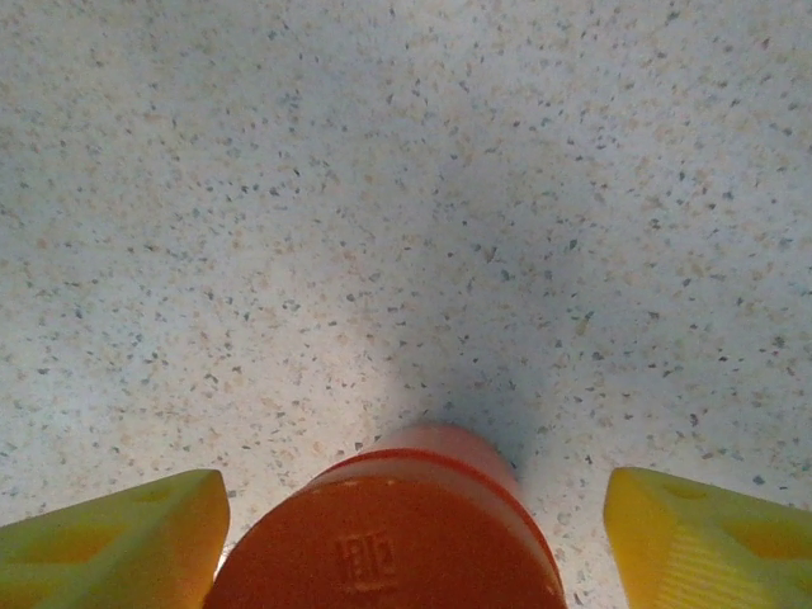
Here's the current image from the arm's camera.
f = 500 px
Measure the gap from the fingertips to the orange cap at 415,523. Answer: approx 1.2 inches
